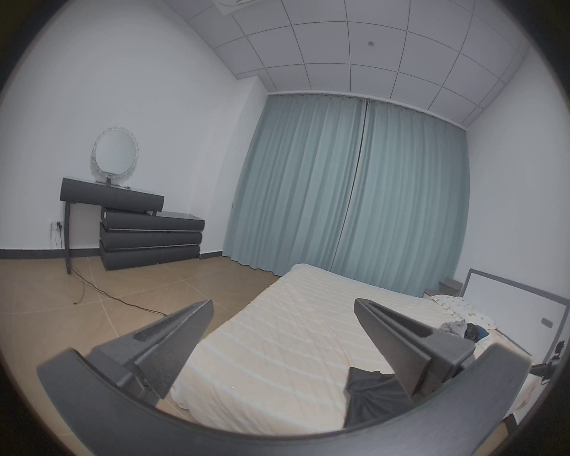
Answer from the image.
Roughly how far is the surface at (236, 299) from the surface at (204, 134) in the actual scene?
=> approx. 2174 millimeters
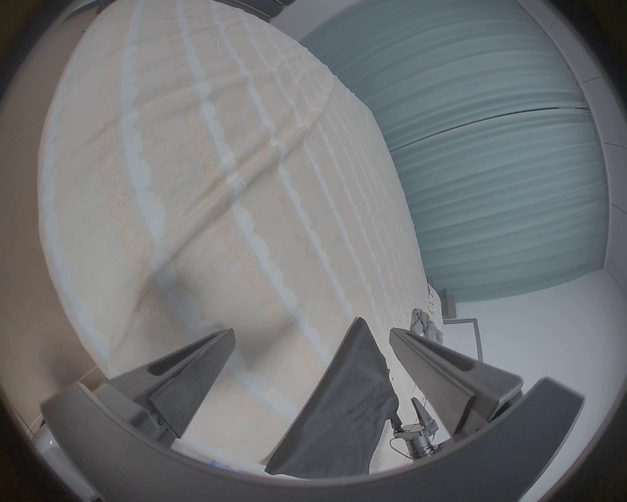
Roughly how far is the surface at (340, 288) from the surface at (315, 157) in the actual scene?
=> approx. 200 millimeters
